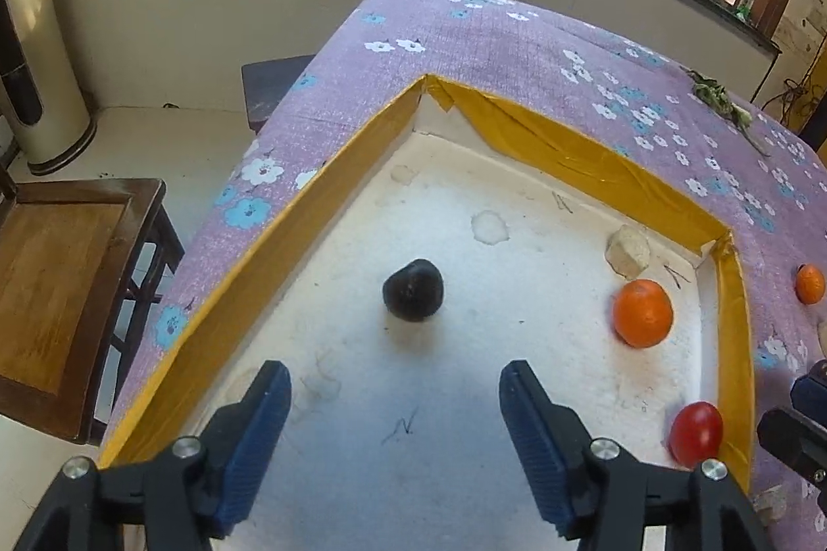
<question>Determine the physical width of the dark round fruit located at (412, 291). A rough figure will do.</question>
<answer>0.03 metres wide.</answer>
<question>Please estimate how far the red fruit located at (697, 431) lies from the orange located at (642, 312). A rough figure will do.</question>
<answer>roughly 0.07 metres</answer>
